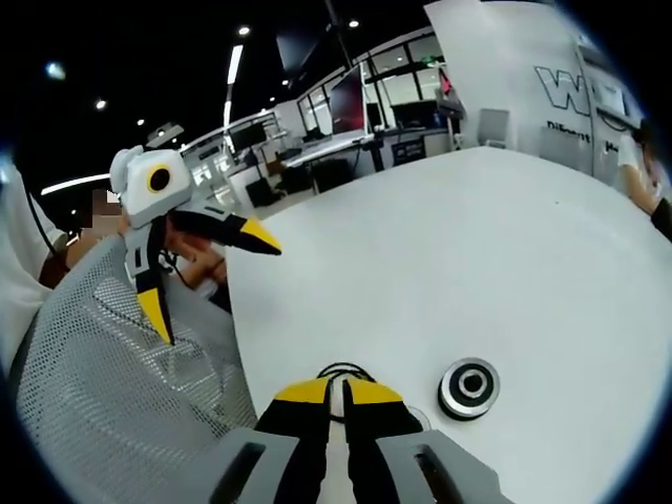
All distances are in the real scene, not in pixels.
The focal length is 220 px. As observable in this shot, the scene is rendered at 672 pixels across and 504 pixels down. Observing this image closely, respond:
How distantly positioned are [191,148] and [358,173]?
4.498 metres

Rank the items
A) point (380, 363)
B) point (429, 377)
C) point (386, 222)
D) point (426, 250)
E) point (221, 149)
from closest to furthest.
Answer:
point (429, 377), point (380, 363), point (426, 250), point (386, 222), point (221, 149)

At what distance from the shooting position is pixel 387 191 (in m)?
0.467

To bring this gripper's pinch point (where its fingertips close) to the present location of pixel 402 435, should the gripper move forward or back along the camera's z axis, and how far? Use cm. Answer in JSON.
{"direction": "back", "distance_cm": 7.2}

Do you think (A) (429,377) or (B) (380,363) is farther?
(B) (380,363)

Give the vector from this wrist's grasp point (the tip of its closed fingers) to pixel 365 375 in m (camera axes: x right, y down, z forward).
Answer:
(0.017, 0.018, 0.029)

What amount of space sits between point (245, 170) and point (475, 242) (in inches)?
156.16

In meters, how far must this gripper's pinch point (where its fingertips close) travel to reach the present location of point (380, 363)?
0.049

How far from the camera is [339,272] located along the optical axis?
0.891 feet

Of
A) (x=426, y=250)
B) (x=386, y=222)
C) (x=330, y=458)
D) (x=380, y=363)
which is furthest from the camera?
(x=386, y=222)

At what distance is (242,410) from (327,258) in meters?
0.215

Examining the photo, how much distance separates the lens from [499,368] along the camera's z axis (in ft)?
0.408

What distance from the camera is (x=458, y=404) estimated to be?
0.104m

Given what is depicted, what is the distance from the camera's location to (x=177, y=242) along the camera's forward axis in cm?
21.3

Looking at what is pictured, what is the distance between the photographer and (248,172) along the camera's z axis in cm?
340.1

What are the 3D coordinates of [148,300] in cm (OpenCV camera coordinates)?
(-15.0, 2.4, 12.7)

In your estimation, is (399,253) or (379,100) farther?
(379,100)

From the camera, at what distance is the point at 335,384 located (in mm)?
156

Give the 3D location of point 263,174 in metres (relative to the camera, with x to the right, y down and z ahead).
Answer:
(-1.357, -1.721, 3.600)

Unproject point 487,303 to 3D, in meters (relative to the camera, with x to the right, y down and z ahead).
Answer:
(0.141, 0.032, 0.174)

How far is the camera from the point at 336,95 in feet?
2.139

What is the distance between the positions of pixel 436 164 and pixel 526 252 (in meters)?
0.506

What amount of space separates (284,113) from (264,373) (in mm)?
5686

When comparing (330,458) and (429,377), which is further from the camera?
(429,377)

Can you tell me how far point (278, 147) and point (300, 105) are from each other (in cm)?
131.6

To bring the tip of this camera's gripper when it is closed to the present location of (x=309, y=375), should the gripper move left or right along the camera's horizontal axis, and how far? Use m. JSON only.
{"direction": "left", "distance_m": 0.028}

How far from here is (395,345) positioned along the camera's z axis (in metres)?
0.172
